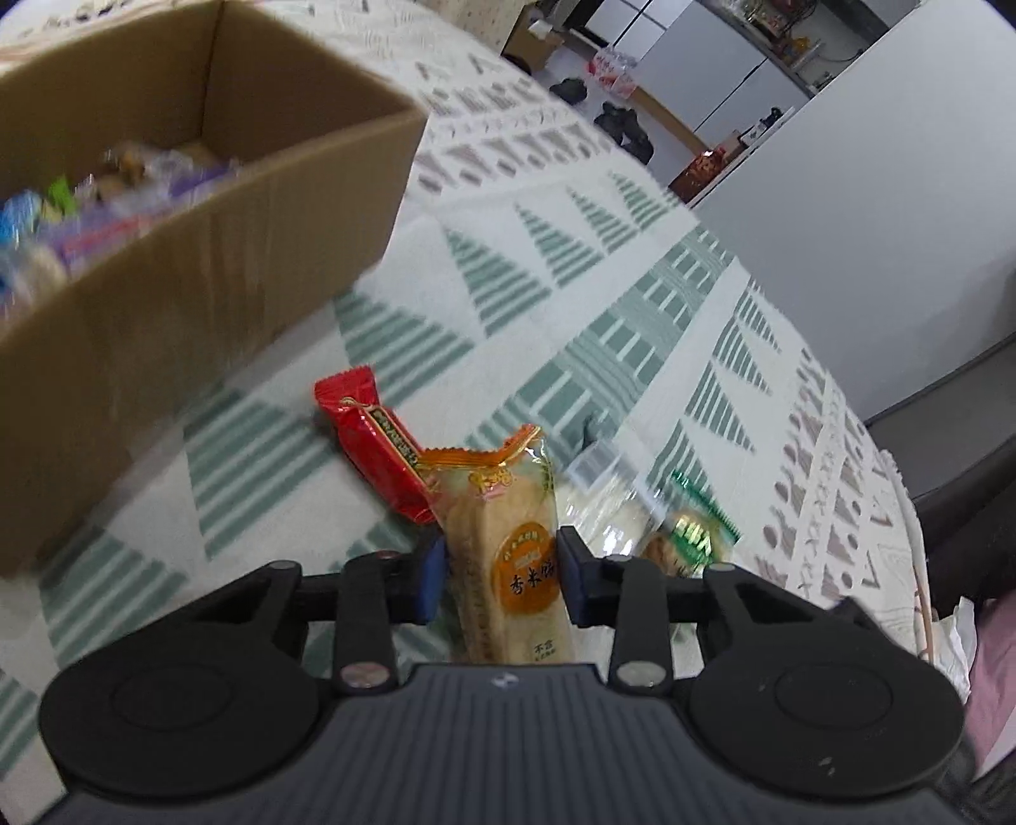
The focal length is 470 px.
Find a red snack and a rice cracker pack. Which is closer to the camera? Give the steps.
Red snack: at (375, 444), depth ≈ 16.1 cm
Rice cracker pack: at (504, 545), depth ≈ 12.7 cm
Compare the depths: 12.7 < 16.1
Closer to the camera: rice cracker pack
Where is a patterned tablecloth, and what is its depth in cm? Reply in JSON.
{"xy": [571, 267], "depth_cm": 30.8}
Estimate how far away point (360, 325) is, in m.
0.204
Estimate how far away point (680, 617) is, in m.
0.091
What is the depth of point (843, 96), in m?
0.815
